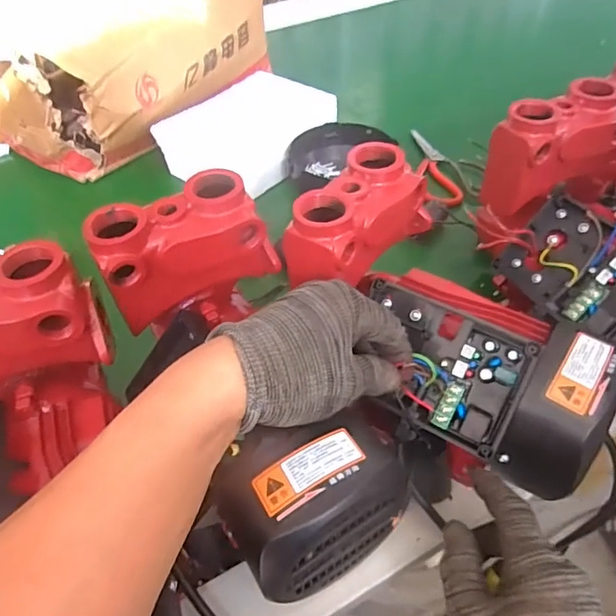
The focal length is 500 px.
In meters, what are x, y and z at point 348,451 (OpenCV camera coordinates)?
(0.025, 0.088, 0.308)

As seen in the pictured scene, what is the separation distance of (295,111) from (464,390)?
0.509m

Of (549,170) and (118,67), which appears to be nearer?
(549,170)

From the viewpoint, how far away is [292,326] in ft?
0.913

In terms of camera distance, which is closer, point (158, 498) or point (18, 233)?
point (158, 498)

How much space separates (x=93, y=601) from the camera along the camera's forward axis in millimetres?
210

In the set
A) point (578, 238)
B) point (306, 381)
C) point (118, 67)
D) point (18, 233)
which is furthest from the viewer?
point (18, 233)

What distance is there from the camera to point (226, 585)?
36.8 cm

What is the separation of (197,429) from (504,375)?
0.206 meters

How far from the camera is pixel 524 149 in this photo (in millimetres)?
410

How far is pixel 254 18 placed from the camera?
791 mm

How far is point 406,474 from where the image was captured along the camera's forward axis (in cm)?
31.9

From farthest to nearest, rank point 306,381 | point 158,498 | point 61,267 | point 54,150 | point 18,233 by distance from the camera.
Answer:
point 18,233 > point 54,150 > point 61,267 > point 306,381 > point 158,498

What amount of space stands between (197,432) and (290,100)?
0.595 metres

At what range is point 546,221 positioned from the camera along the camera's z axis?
0.458m

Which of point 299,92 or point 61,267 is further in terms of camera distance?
point 299,92

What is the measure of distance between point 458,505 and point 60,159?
2.136 ft

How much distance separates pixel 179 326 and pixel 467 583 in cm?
25.3

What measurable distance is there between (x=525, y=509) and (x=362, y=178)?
9.72 inches

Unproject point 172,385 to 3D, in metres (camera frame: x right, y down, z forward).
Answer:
(-0.067, 0.039, 0.249)

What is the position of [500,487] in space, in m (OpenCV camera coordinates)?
(0.126, 0.118, 0.330)

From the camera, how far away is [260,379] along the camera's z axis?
260 millimetres

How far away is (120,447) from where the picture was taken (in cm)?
23.2
